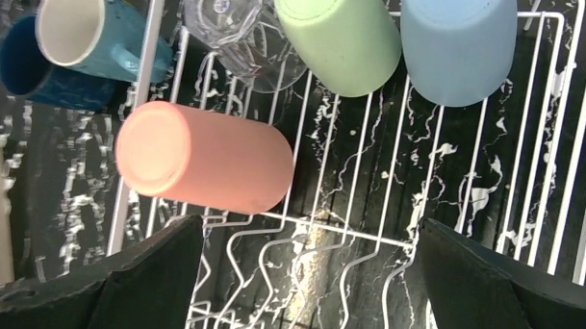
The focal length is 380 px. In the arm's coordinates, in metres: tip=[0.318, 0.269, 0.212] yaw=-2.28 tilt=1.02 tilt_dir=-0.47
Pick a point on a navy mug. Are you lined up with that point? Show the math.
Navy mug: at (29, 70)
Where the gripper would land, going straight down: (391, 222)
Offset right in the image ≈ -0.384 m
Offset up in the image ≈ 0.171 m
Image right, in the arm's axes = (cos(yaw), sin(yaw)) = (cos(-2.28), sin(-2.28)) = (-0.651, -0.759)
Image up, in the arm's axes = (-sin(yaw), cos(yaw)) = (0.759, -0.651)
Move = offset right × image right + offset up × image up = -0.384 × (-0.651, -0.759) + 0.171 × (0.759, -0.651) = (0.380, 0.180) m
Goal = tip + move = (0.318, 0.269) + (0.380, 0.180) = (0.698, 0.449) m
Distance to move = √(0.380² + 0.180²) = 0.420 m
Lined up (within 0.02 m)? 0.420 ≥ 0.02, so no
